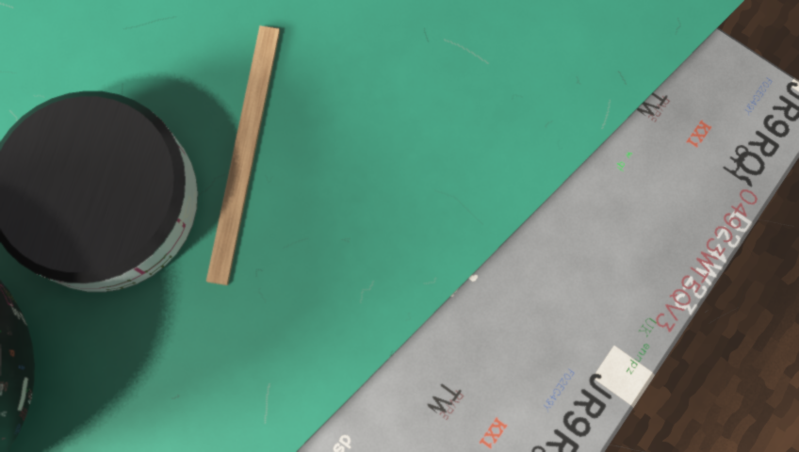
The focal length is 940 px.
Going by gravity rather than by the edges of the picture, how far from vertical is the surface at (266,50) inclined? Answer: 90°
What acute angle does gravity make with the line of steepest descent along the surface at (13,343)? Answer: 3°
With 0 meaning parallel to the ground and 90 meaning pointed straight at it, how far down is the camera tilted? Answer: 78°
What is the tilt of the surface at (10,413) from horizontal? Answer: 86°
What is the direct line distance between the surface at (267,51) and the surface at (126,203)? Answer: 10 cm
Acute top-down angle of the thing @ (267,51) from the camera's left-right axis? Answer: 81°
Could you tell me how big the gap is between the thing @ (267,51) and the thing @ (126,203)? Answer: 1 cm
